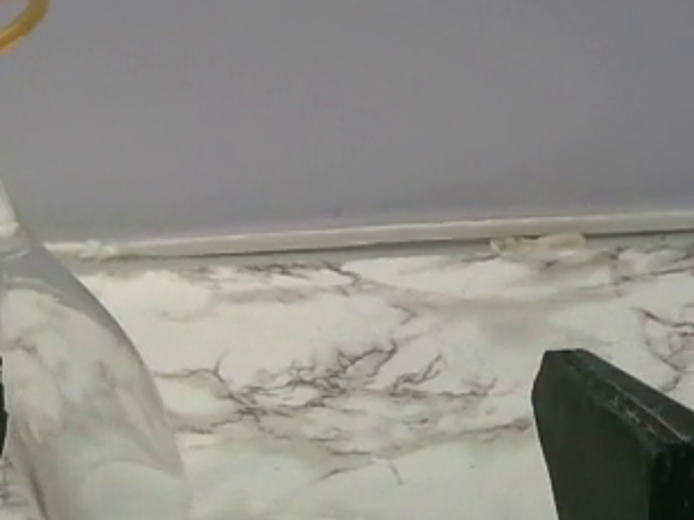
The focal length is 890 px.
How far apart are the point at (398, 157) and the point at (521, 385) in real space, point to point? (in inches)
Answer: 6.5 inches
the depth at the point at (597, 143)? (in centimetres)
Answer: 51.8 centimetres
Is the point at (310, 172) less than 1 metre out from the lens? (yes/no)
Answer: Yes
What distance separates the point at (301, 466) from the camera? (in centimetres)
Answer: 41.5 centimetres
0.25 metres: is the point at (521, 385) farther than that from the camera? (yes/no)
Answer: Yes
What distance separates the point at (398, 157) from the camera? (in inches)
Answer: 21.0 inches
